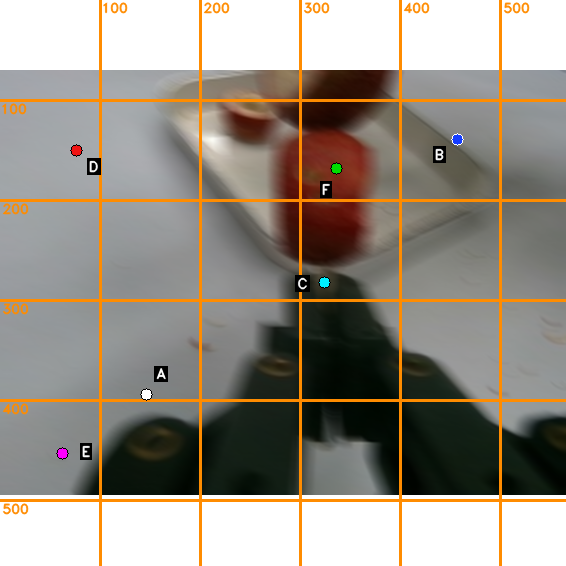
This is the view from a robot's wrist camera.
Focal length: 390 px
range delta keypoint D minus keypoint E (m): 0.079
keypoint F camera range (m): 0.079
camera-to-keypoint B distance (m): 0.279
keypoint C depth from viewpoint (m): 0.097
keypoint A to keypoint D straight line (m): 0.135
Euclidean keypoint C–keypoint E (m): 0.092
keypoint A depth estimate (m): 0.126
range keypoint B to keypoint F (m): 0.244
